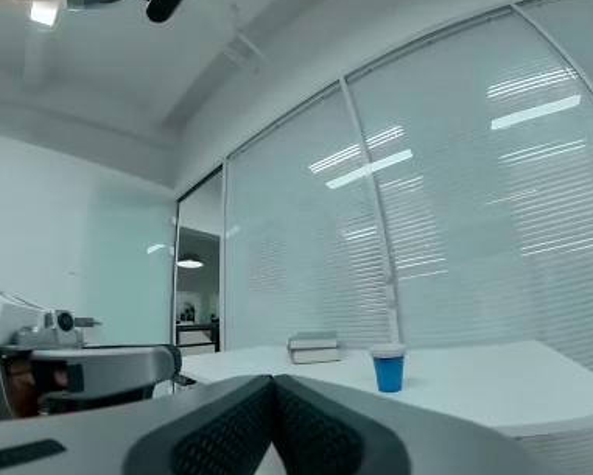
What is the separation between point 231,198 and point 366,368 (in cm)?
149.0

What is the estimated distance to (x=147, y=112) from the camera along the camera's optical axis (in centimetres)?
235.7

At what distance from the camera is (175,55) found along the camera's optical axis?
73.94 inches

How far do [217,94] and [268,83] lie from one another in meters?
0.908

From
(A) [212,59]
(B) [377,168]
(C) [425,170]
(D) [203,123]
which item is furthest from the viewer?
(D) [203,123]

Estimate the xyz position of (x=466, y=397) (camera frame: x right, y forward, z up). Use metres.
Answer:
(0.304, 0.310, -0.269)

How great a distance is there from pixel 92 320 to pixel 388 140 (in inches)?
91.92

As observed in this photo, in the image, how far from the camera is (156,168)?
2.296 meters

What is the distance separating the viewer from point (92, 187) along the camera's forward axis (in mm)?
1700

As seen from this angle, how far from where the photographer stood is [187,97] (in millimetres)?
2348

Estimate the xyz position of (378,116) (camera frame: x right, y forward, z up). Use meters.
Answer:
(0.432, 1.132, 0.629)

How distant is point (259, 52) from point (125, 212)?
6.188 feet

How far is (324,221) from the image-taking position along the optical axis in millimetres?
1192

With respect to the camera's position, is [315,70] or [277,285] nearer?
[277,285]

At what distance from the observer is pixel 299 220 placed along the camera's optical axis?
50.84 inches

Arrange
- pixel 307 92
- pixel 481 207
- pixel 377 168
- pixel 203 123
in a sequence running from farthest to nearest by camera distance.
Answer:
pixel 203 123 > pixel 307 92 > pixel 377 168 > pixel 481 207

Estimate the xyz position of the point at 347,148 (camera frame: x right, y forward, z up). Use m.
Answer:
(0.274, 1.205, 0.470)

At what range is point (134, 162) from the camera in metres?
2.113

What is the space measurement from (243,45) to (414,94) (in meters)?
1.772

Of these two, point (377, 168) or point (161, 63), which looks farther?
point (161, 63)

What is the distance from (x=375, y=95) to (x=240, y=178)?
1073mm

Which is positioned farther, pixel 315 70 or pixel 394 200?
pixel 315 70

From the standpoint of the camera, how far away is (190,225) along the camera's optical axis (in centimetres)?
236.9
